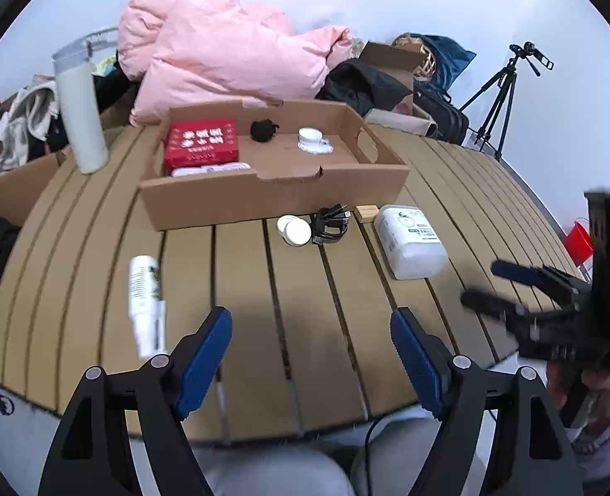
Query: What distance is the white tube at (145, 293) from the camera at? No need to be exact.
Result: 18 cm.
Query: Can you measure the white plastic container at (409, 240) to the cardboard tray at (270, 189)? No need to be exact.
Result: 15 cm.
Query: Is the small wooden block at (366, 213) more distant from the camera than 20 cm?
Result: Yep.
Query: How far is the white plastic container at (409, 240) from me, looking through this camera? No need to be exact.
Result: 25 cm.
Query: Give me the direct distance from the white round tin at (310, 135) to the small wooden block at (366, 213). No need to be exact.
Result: 18 cm.
